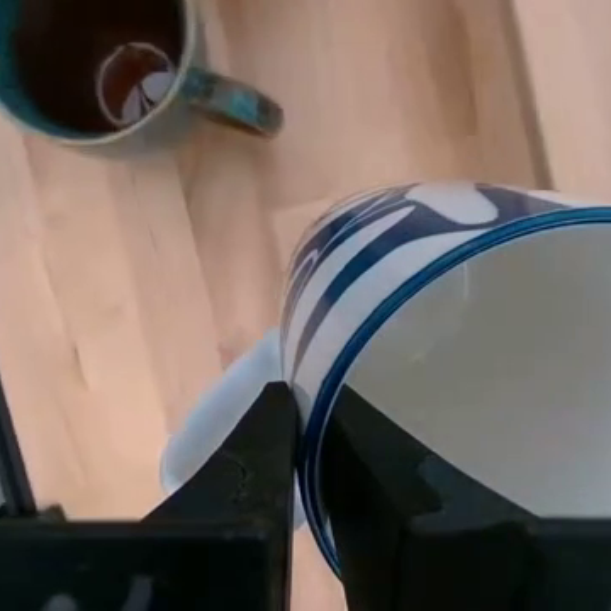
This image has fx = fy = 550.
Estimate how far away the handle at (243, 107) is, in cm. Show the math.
Real size ≈ 4.9 cm
Opposite edges: (182, 86), (281, 120)
Size in the image = √((281 - 182)² + (120 - 86)²) = 105 px
Depth = focal length · real size / size in the image = 550 · 4.9 / 105 = 25.7 cm
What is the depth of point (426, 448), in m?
0.076
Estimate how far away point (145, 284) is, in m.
0.352
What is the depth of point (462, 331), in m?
0.154
